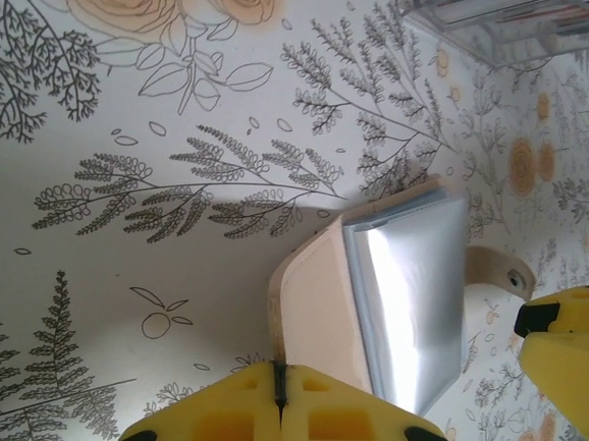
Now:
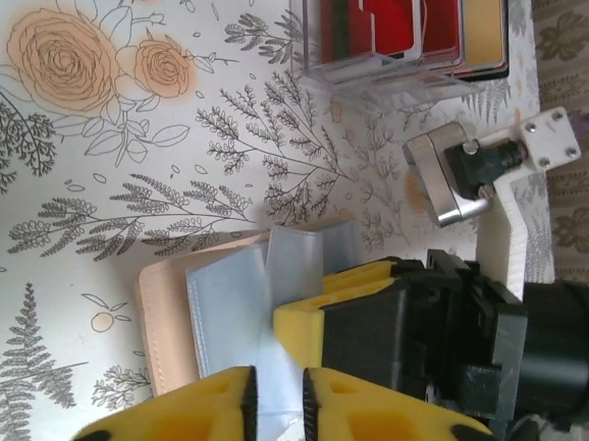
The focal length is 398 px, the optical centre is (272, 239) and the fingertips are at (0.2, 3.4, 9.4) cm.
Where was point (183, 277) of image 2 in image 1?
[262, 267]
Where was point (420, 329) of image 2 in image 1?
out of view
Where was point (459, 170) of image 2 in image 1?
out of view
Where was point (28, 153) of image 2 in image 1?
[62, 87]
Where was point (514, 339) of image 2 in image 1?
out of view
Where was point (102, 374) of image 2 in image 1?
[154, 394]
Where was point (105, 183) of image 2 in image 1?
[164, 137]
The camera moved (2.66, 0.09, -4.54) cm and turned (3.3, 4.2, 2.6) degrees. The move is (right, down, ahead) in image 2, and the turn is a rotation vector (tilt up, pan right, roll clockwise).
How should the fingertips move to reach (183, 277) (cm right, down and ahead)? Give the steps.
Same point in image 1: (262, 267)
Lens distortion: small
Corrected for the turn = (262, 267) rotated by (-3.3, -4.2, -2.6) degrees = (234, 291)
Parallax in x = 234 - 183 = 51 px
Pixels from centre = 234 - 272 = -38 px
Depth = (focal length * move right - pixels from centre * move ahead) / parallax = (398 * 2.66 - (-38) * (-4.54)) / 51 = (1058.68 - 172.52) / 51 = 886.16 / 51 = 17.4 cm
Right of the camera = (x - centre x) * depth / focal length = (183 - 272) * 17.4 / 398 = -3.9 cm
Down from the camera = (y - centre y) * depth / focal length = (277 - 239) * 17.4 / 398 = 1.7 cm
From the fingertips = (right, down, depth) - fingertips = (-3.9, 1.7, 17.4) - (0.2, 3.4, 9.4) = (-4.1, -1.7, 8.0) cm
Between the fingers? no
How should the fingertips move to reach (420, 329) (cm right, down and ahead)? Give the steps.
Same point in image 1: out of view, so can't triangulate
Depth by eye: about 16.4 cm
Right of the camera = (x - centre x) * depth / focal length = (420 - 272) * 16.4 / 398 = 6.1 cm
Down from the camera = (y - centre y) * depth / focal length = (329 - 239) * 16.4 / 398 = 3.7 cm
From the fingertips = (right, down, depth) - fingertips = (6.1, 3.7, 16.4) - (0.2, 3.4, 9.4) = (5.9, 0.3, 7.0) cm
Between the fingers? no
